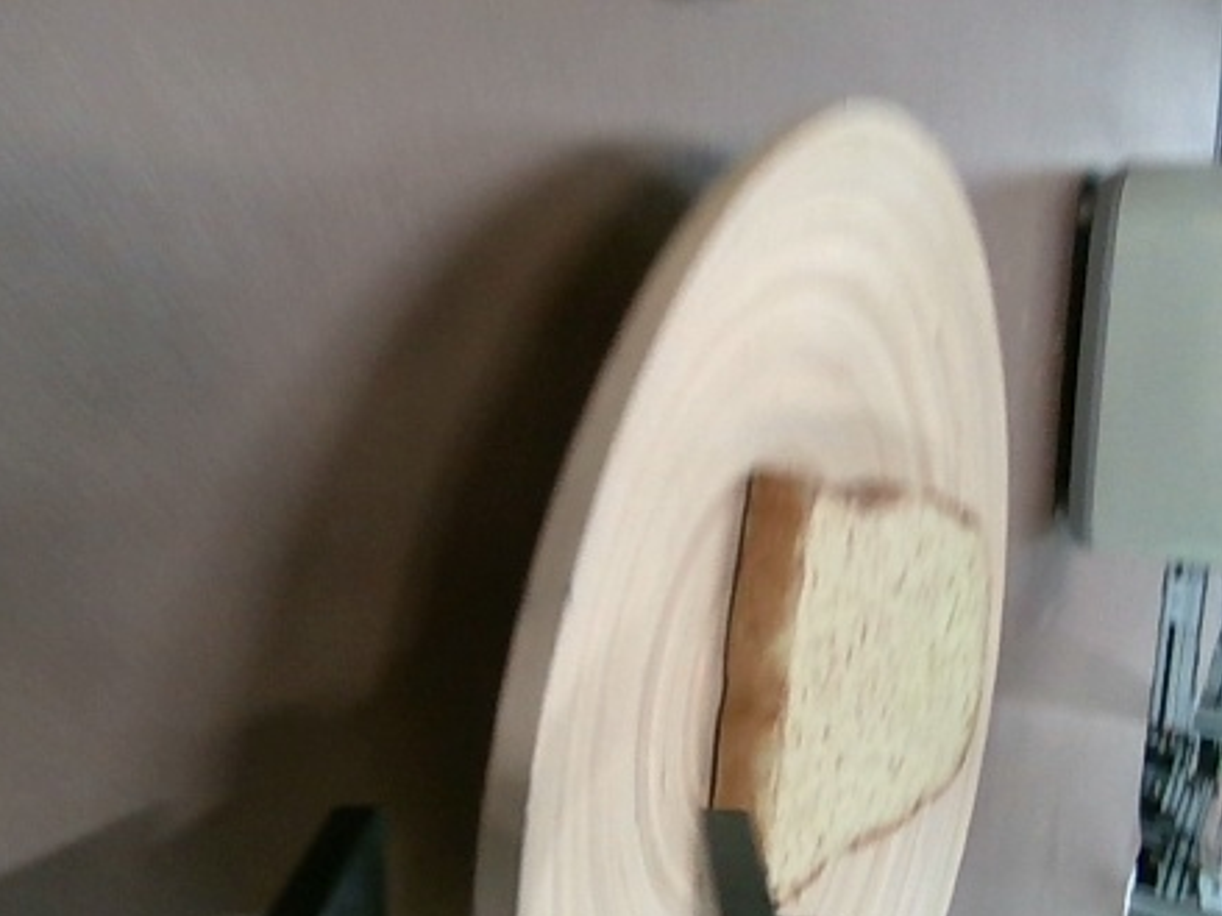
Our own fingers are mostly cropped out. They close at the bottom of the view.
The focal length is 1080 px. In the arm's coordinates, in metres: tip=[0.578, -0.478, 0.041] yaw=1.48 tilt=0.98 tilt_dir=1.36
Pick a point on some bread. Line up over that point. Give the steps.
Bread: pixel (855, 661)
Going straight down, the gripper lands at: (500, 892)
Gap right in the image ~ 0.172 m
Gap up in the image ~ -0.015 m (measured parallel to the ground, though from here the point appears above the landing spot)
Image right, in the arm's axes = (cos(yaw), sin(yaw)) = (cos(1.48), sin(1.48)) = (0.091, 0.996)
Image up, in the arm's axes = (-sin(yaw), cos(yaw)) = (-0.996, 0.091)
Move = gap right * image right + gap up * image up = 0.172 * (0.091, 0.996) + (-0.015) * (-0.996, 0.091) = (0.031, 0.170) m
Goal = tip + move = (0.578, -0.478) + (0.031, 0.170) = (0.609, -0.308) m
Distance to move = sqrt(0.031**2 + 0.170**2) = 0.173 m
Lined up to begin with (within 0.02 m)? 0.173 >= 0.02, so no
